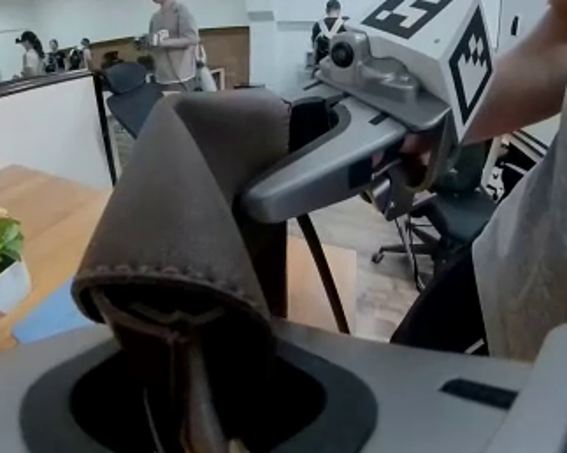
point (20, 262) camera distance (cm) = 23
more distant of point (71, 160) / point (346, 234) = point (346, 234)
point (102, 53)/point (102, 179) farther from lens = point (102, 53)
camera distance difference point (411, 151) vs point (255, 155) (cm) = 5
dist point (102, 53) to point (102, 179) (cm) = 430
